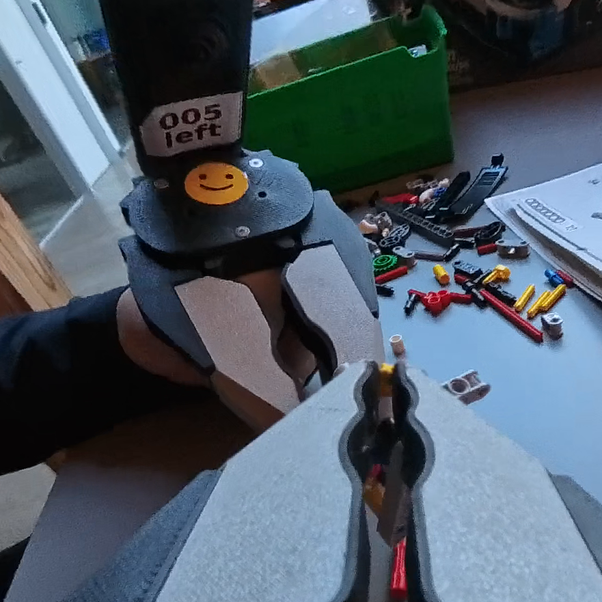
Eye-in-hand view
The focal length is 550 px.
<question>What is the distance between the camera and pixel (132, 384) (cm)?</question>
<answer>33.1 cm</answer>
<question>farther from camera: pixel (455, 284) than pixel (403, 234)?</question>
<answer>no</answer>
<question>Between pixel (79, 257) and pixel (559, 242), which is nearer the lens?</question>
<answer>pixel (559, 242)</answer>
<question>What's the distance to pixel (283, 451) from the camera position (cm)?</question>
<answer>9.9 cm</answer>
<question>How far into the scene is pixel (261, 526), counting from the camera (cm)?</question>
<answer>8.1 cm</answer>
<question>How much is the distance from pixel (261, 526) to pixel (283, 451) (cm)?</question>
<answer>2.0 cm</answer>
